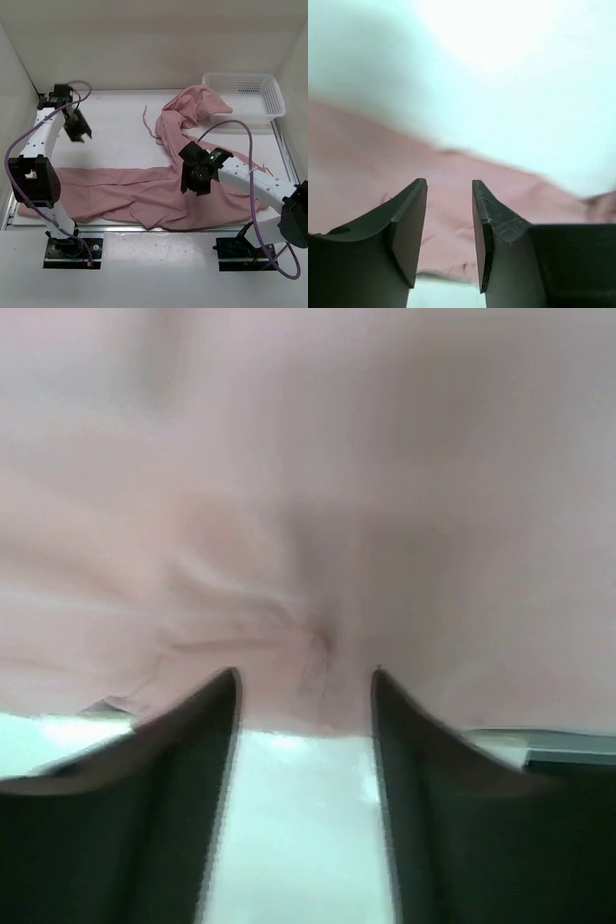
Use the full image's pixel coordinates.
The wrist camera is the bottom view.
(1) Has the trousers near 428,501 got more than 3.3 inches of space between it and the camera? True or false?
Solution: True
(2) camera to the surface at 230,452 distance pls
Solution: 7.2 inches
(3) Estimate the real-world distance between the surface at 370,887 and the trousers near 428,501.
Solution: 12.1 inches
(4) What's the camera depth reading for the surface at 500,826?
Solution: 1.7 inches
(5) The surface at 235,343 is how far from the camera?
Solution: 6.3 inches
